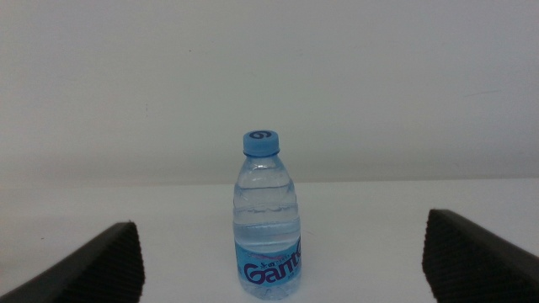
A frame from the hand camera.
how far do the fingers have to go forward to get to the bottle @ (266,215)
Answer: I'd say 0.193 m.
